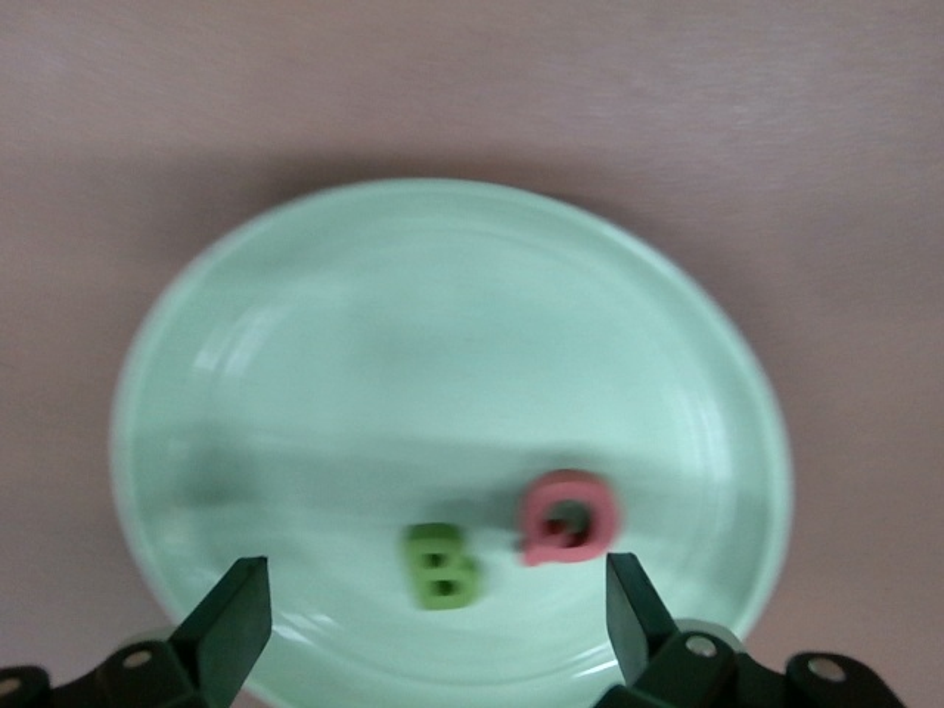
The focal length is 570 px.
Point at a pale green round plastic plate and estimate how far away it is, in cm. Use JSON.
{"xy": [394, 350], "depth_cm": 17.7}
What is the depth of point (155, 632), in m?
0.217
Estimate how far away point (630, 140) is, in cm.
15.5
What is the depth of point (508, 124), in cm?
15.7
